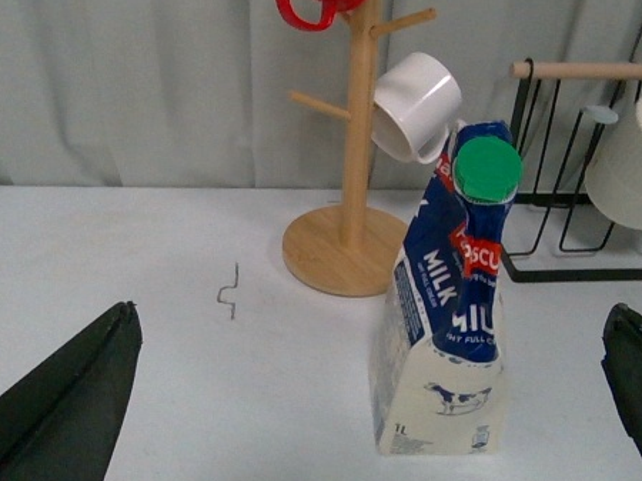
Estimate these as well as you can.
1. my fingertips and the round green screw cap, less than 40 centimetres apart?
yes
